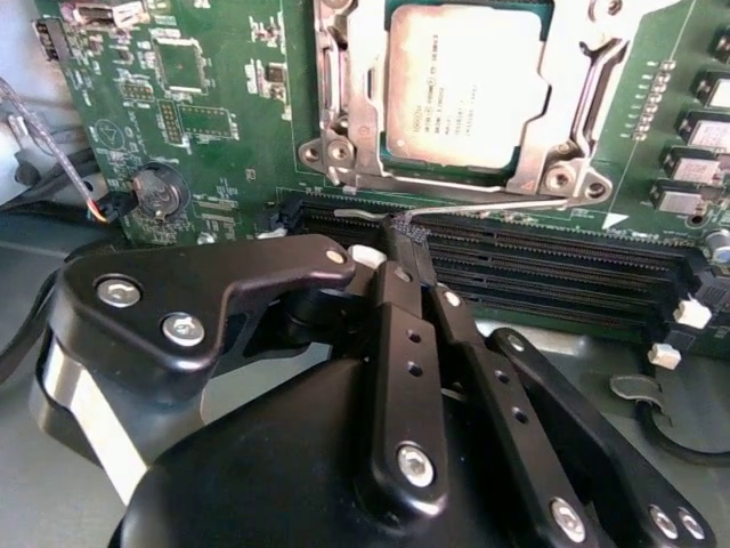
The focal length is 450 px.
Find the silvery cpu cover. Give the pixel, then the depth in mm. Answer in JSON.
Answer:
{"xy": [343, 107], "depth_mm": 140}

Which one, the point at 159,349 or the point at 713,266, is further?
the point at 713,266

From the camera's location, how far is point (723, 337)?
0.163 meters

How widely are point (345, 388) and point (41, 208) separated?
0.230m

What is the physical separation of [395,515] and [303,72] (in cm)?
12.8

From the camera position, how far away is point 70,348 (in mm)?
70

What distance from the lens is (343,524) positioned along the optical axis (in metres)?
0.059

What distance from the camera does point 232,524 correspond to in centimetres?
5.4

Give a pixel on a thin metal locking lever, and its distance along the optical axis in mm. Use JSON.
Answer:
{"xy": [501, 208], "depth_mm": 151}

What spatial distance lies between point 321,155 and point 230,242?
6.9 cm

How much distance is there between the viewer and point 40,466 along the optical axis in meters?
0.138

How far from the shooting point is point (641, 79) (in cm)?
12.0

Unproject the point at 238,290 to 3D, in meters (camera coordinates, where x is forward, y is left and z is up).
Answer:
(0.087, 0.024, -0.004)

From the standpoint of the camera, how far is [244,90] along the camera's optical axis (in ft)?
0.495

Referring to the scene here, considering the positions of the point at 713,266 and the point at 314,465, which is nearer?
the point at 314,465

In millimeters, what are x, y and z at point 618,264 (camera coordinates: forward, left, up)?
(154, -87, 2)

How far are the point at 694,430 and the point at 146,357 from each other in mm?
171

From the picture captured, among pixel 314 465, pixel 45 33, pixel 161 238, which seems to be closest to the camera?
pixel 314 465

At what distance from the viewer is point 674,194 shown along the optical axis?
130 millimetres
